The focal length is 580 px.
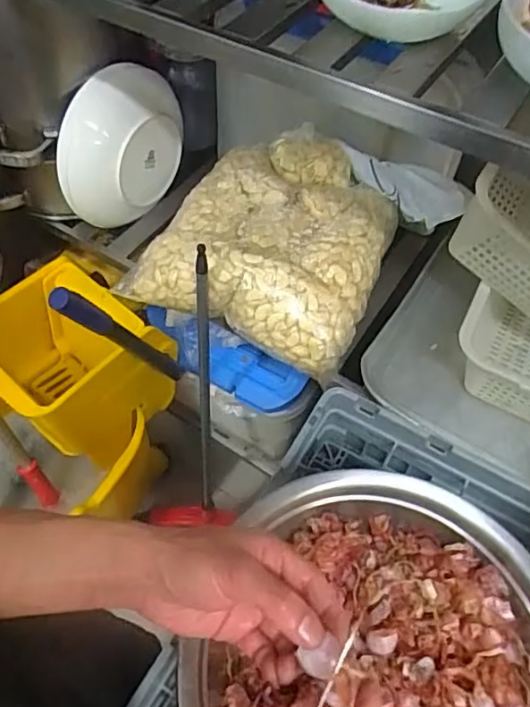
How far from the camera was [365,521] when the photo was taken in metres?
0.610

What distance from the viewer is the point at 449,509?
58.7cm

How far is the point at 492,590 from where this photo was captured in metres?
0.559

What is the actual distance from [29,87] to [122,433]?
587 mm

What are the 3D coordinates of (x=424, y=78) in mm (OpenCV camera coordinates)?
(139, -241, 503)

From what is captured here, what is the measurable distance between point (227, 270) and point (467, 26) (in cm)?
39.7

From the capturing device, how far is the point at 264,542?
0.392 m

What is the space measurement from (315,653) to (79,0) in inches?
26.20

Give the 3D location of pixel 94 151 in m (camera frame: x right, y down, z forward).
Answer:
(-0.279, -0.331, 0.926)

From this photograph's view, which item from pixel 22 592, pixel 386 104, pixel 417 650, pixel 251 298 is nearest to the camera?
pixel 22 592

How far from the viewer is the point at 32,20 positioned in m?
0.714

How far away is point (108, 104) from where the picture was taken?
0.870 metres

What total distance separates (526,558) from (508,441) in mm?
224

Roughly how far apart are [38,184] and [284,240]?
0.433m

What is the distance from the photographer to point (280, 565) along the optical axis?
390 mm

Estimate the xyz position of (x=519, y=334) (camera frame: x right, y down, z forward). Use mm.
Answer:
(370, -28, 858)

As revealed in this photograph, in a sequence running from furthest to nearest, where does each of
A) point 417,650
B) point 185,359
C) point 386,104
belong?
point 185,359
point 417,650
point 386,104

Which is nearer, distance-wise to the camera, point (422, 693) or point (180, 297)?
point (422, 693)

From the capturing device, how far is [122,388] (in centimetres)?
99.6

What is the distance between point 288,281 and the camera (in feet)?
2.533

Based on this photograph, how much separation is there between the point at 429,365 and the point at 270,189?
34.8 centimetres
